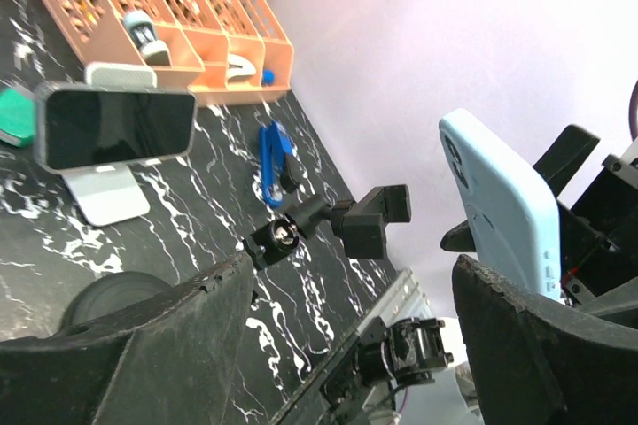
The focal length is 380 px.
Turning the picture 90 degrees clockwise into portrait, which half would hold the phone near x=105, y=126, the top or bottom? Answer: top
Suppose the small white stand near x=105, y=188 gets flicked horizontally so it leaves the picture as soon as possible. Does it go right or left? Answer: left
